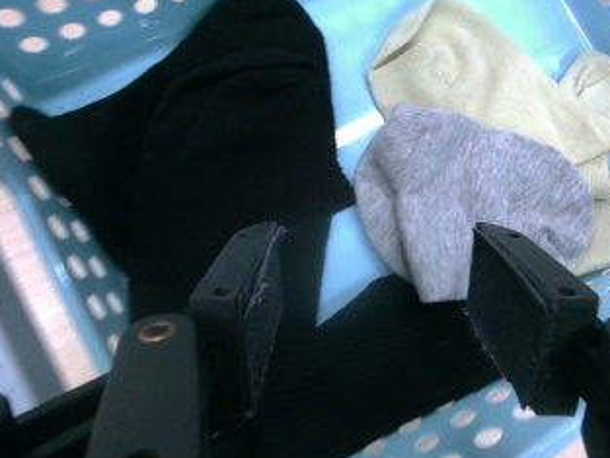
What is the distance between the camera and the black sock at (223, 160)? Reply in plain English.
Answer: 178 millimetres from the camera.
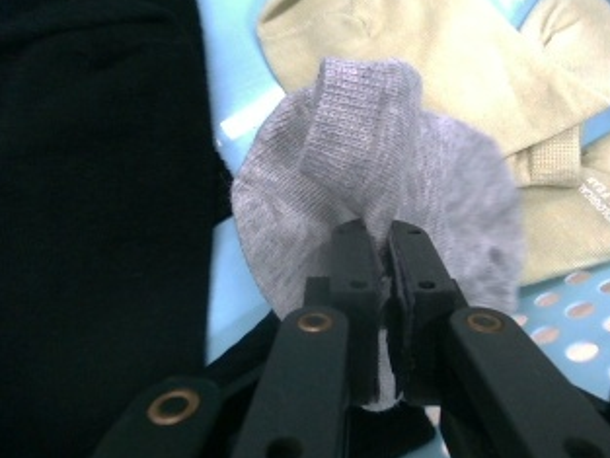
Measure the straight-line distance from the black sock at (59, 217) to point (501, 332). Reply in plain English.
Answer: That's roughly 128 millimetres.
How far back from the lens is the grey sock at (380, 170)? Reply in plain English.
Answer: I'd estimate 103 millimetres.
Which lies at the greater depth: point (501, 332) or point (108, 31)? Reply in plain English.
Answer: Farther: point (108, 31)
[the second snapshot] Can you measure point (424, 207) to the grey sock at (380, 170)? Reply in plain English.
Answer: It comes to 25 millimetres.
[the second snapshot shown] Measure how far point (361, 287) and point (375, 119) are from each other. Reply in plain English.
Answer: Estimated: 42 millimetres.
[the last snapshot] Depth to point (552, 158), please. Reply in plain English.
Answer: About 148 millimetres from the camera.
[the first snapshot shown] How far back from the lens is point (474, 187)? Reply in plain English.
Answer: The depth is 182 millimetres.
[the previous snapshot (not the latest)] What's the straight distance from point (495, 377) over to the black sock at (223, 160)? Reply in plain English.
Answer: Somewhere around 135 millimetres.
